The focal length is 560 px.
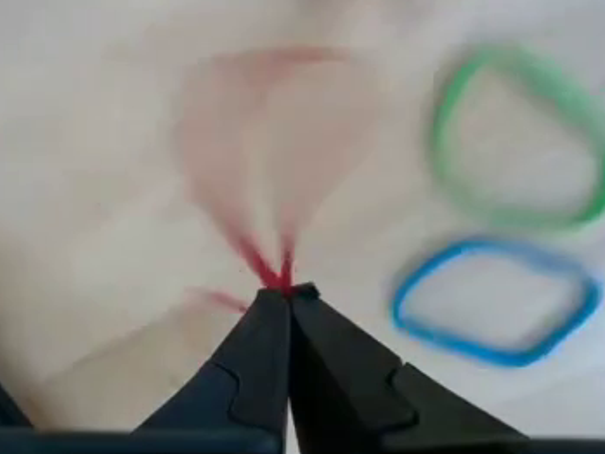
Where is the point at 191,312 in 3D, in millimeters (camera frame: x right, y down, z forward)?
(-45, 34, 222)

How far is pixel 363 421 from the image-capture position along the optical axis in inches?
2.47

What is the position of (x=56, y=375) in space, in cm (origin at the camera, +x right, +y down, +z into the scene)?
(-10.6, 6.4, 23.0)

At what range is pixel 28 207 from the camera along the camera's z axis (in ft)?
0.676

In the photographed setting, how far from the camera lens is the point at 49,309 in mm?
220

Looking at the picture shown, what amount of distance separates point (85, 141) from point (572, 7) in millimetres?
169

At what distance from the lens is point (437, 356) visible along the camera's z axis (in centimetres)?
22.9

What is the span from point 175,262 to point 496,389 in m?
0.135

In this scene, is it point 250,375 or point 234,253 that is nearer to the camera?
point 250,375

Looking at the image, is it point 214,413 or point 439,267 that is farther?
point 439,267

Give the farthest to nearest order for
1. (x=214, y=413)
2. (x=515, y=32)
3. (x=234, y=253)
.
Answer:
(x=234, y=253)
(x=515, y=32)
(x=214, y=413)

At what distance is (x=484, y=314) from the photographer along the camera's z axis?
8.81 inches

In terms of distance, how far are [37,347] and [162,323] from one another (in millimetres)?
57

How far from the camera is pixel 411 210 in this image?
210 millimetres

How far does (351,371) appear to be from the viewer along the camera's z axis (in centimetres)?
7.3

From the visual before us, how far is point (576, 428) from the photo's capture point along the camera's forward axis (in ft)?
0.791

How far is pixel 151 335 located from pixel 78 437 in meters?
0.200

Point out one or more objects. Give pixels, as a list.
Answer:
- thin red rubber band [273, 132]
